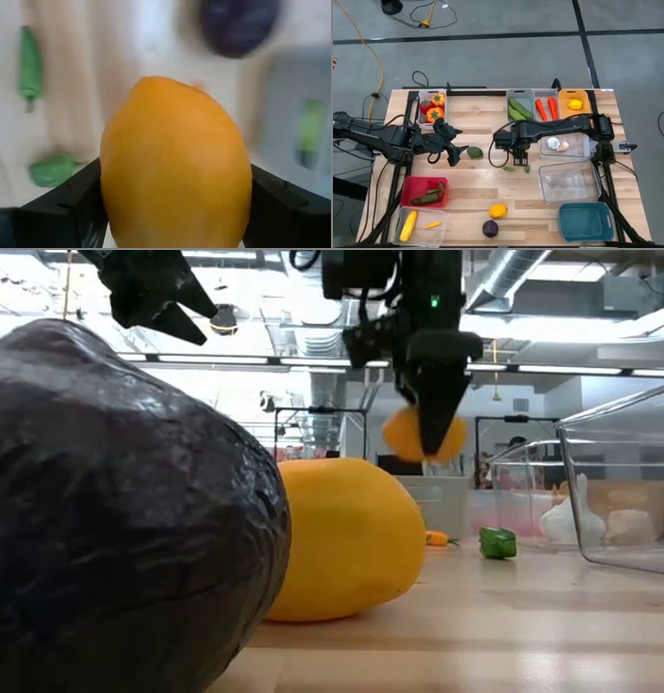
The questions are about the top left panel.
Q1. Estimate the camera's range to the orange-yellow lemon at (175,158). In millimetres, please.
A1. 65 mm

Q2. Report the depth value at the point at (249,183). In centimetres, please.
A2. 7.7 cm

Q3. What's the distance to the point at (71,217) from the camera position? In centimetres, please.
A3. 5.8 cm

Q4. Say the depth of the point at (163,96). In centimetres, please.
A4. 7.3 cm

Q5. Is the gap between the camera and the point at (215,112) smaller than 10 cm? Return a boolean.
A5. true

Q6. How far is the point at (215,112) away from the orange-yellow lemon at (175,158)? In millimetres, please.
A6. 22 mm

